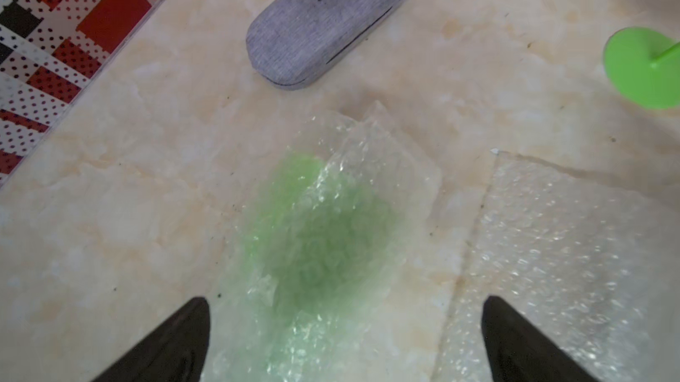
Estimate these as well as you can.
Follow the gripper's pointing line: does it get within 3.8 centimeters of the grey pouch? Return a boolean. false
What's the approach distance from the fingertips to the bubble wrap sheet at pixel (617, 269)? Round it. 9 centimeters
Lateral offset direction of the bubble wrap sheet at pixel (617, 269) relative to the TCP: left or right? right
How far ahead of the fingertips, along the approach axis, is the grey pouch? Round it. 18 centimeters
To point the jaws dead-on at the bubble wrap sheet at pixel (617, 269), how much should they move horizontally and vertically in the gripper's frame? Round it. 20 centimeters right, then 8 centimeters down
